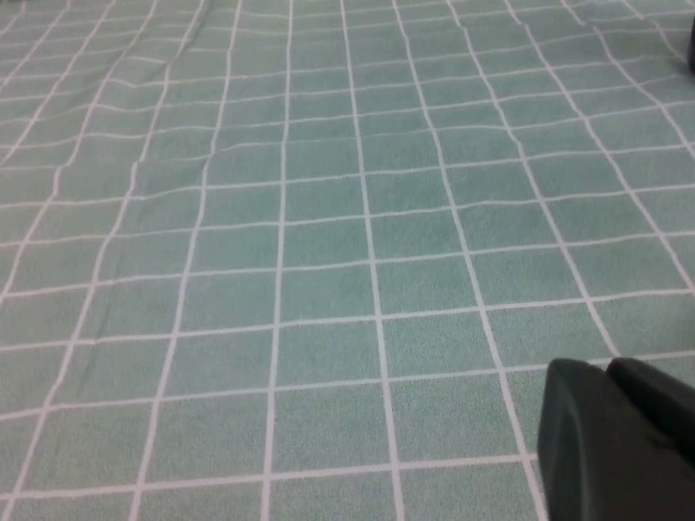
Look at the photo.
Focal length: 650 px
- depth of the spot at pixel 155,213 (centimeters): 37
